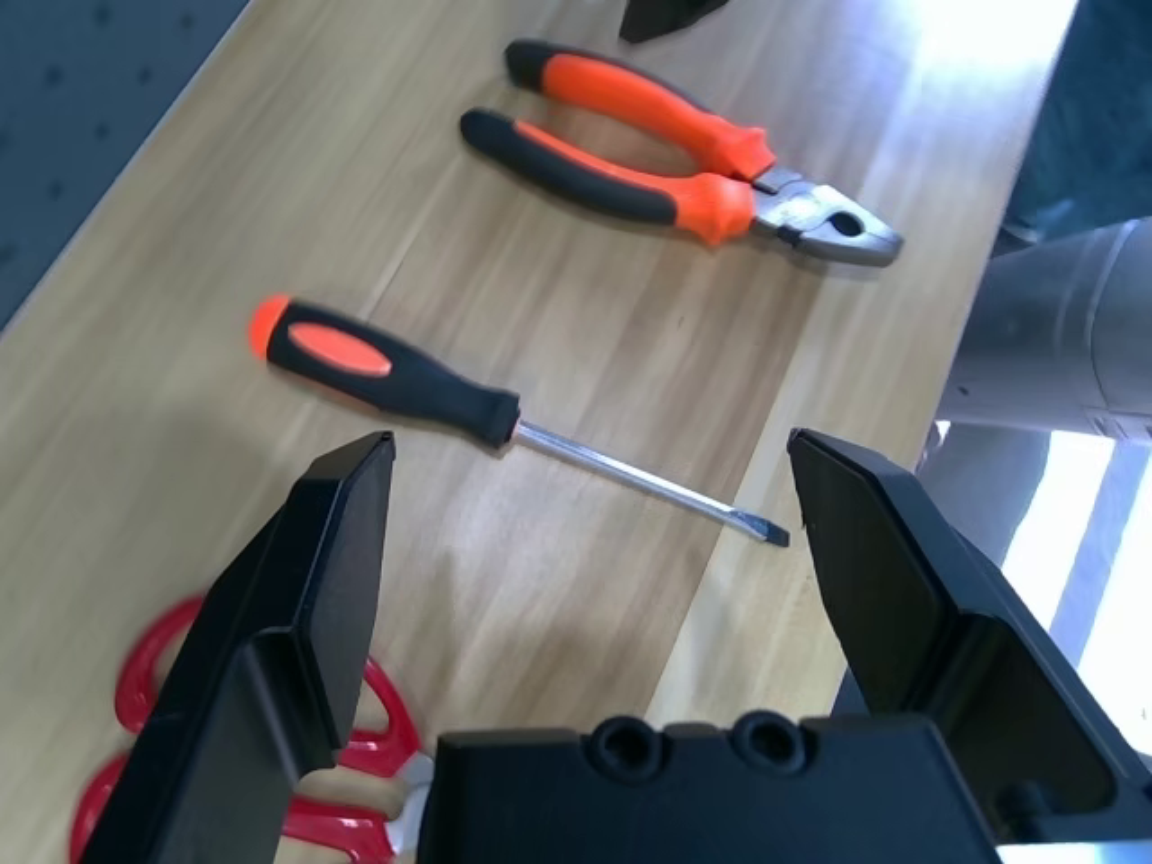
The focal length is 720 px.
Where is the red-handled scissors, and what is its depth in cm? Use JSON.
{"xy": [362, 832], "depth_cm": 21.0}
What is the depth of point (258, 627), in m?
0.079
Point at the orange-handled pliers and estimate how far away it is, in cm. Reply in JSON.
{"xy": [742, 193], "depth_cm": 25.3}
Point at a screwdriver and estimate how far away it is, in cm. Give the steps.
Position in the image: (314, 342)
Edges: (254, 317), (787, 541)
Apparent size = √((787 − 254)² + (541 − 317)²) = 578 px
Real size ≈ 19.1 cm
Distance = focal length × real size / apparent size = 720 × 19.1 / 578 = 23.8 cm
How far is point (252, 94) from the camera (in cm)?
26.8
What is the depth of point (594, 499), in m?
0.244
